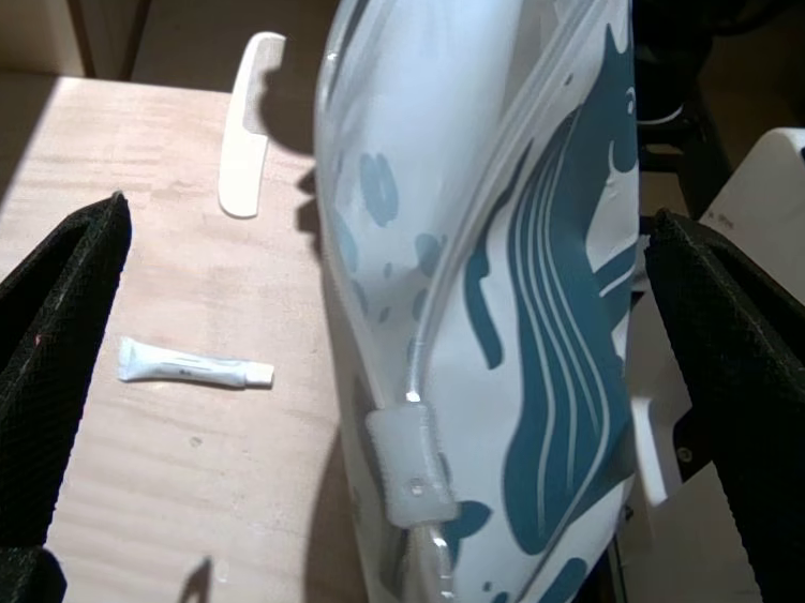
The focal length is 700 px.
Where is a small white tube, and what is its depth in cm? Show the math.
Position in the image: (195, 368)
Edge pixels: (118, 358), (269, 387)
Apparent size = sqrt((269 - 118)^2 + (387 - 358)^2) = 154 px
Actual size ≈ 7.1 cm
Depth = focal length * actual size / apparent size = 700 * 7.1 / 154 = 32.3 cm
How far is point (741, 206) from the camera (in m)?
0.300
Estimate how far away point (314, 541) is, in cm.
29.2
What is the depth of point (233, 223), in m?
0.387
